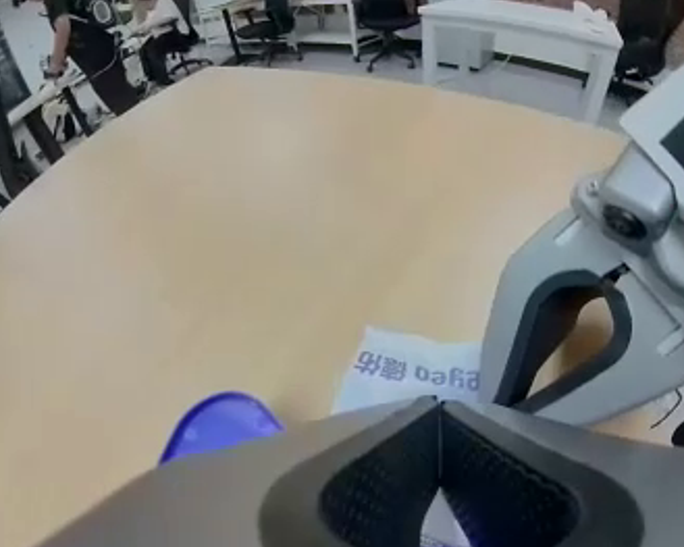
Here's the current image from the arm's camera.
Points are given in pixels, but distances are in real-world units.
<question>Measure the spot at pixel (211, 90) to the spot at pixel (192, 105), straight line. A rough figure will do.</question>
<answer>7 centimetres.</answer>
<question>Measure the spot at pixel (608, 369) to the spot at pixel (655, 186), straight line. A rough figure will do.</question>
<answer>7 centimetres.</answer>
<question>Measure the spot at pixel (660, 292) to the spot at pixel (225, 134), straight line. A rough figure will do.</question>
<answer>58 centimetres.</answer>
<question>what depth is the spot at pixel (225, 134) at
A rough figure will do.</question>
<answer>50 centimetres.</answer>
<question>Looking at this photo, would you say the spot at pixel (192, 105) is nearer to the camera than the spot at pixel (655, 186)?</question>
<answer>Nope.</answer>
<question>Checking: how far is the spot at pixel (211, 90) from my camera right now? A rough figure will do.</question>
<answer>67 centimetres.</answer>
